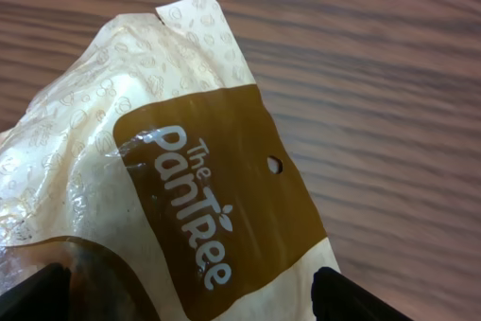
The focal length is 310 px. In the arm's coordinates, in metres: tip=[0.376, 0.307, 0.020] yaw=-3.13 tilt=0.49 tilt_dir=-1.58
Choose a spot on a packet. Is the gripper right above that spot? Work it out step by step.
Packet: pixel (138, 187)
Spot straight below the gripper: (198, 278)
Gap right in the image ≈ -0.019 m
Gap up in the image ≈ 0.029 m
Image right, in the arm's axes = (cos(yaw), sin(yaw)) = (cos(-3.13), sin(-3.13)) = (-1.000, -0.012)
Image up, in the arm's axes = (-sin(yaw), cos(yaw)) = (0.012, -1.000)
Move = gap right * image right + gap up * image up = -0.019 * (-1.000, -0.012) + 0.029 * (0.012, -1.000) = (0.019, -0.029) m
Goal = tip + move = (0.376, 0.307) + (0.019, -0.029) = (0.395, 0.278) m
Length of the move = sqrt(0.019^2 + (-0.029)^2) = 0.035 m
Lined up (within 0.02 m)? 0.035 >= 0.02, so no
